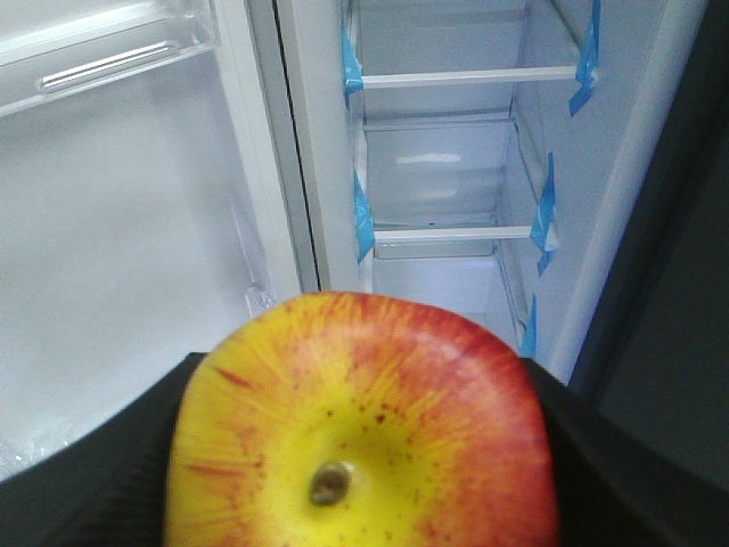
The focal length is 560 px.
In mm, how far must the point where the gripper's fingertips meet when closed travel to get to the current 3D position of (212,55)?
277

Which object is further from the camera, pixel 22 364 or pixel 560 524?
pixel 22 364

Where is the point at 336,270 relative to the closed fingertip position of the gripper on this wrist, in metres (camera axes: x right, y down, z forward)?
(-0.030, -0.014, 0.488)

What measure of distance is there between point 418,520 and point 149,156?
37.4 centimetres

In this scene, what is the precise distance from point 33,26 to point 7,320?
215 millimetres

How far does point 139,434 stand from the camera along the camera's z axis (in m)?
0.082

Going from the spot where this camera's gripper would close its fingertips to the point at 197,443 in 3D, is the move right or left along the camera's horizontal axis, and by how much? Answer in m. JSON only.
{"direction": "left", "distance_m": 0.025}

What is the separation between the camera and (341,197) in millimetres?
608

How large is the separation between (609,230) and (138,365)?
19.40 inches

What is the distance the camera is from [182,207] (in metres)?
0.424

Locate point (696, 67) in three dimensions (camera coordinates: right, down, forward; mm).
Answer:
(274, -155, 461)

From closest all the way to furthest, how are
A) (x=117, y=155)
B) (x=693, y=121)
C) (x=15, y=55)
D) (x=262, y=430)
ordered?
1. (x=262, y=430)
2. (x=15, y=55)
3. (x=117, y=155)
4. (x=693, y=121)

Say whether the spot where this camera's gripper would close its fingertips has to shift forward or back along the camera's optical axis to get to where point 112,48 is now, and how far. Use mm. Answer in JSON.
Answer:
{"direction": "forward", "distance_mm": 171}

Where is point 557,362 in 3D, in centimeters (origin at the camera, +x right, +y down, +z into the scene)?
(27.2, 15.1, 78.7)

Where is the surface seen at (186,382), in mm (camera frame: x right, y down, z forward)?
(-30, 22, 96)

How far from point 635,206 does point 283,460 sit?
1.876ft

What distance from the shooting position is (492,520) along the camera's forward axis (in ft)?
0.204

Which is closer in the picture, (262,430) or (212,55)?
(262,430)

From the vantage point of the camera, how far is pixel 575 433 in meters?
0.083

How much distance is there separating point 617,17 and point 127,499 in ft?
1.959

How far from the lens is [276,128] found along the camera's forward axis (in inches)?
16.55

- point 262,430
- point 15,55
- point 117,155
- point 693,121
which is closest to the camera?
point 262,430

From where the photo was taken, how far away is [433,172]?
3.429 ft

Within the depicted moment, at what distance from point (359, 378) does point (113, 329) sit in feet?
1.391

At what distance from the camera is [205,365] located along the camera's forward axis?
0.094 meters

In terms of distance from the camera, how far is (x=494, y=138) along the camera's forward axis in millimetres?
1004

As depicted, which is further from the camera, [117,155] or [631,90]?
[631,90]
